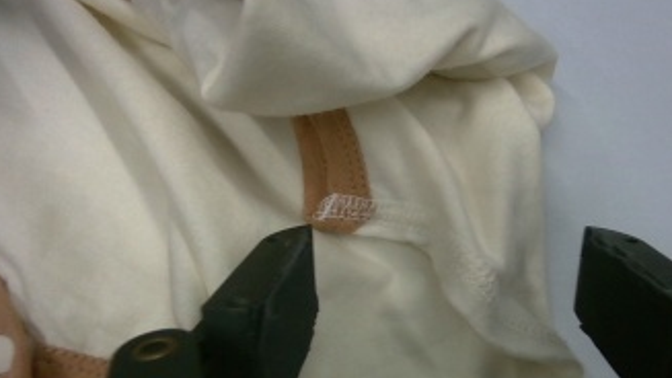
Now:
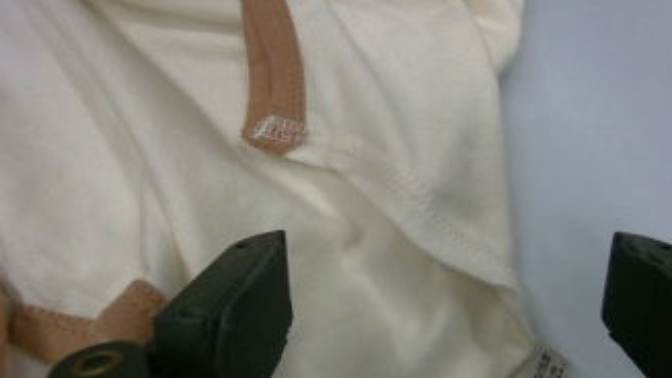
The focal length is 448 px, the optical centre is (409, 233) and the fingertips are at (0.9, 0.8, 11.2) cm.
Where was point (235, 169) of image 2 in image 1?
[266, 210]
